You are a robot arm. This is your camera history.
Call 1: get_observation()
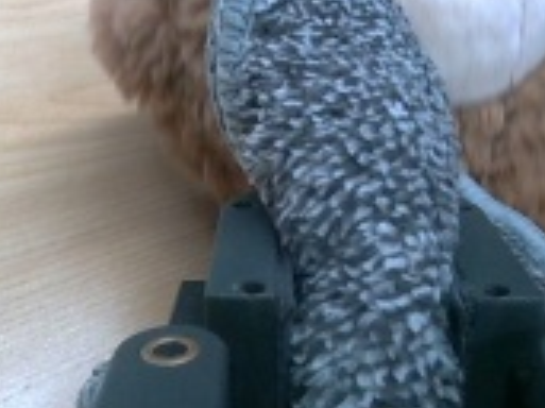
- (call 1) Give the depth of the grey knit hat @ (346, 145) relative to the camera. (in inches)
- 3.8 in
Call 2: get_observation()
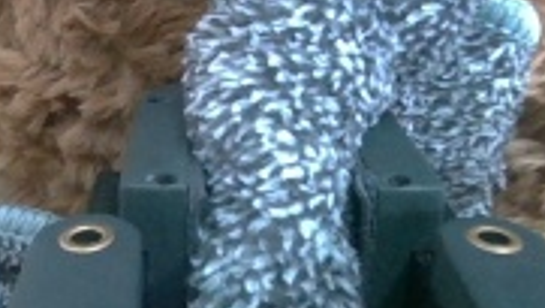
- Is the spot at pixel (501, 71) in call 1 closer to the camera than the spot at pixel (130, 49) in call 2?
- No
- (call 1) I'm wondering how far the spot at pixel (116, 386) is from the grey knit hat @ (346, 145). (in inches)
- 1.8 in
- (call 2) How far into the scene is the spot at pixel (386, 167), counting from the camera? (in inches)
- 3.4 in
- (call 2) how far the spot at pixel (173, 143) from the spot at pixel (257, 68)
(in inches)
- 0.6 in
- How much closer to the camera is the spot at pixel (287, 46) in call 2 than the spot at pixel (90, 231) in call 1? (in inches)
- 5.2 in
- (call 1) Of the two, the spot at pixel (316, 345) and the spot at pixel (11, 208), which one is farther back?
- The spot at pixel (11, 208)
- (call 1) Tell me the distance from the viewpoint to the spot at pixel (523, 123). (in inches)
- 7.3 in
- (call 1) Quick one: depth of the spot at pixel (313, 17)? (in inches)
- 4.4 in
